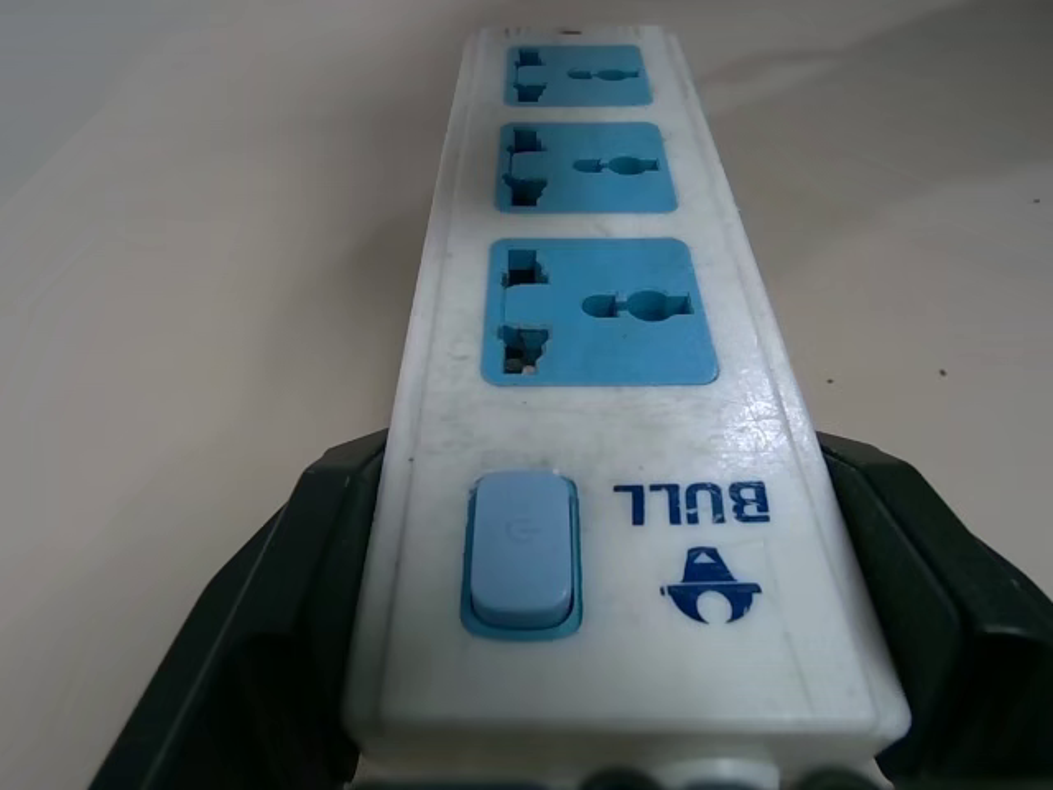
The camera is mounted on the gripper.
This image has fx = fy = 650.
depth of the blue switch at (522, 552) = 6.9 centimeters
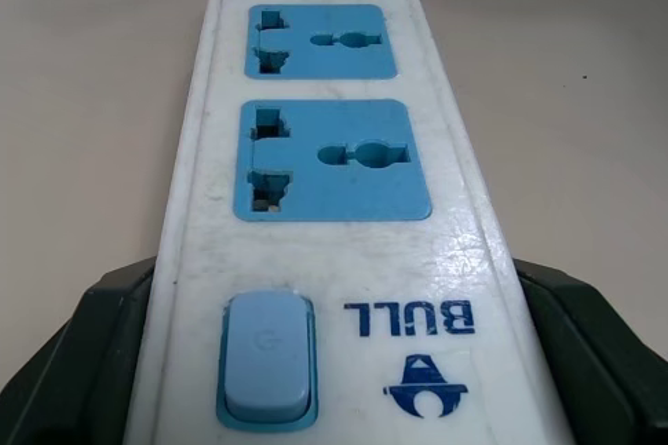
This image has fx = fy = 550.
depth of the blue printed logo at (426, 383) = 7.0 centimeters
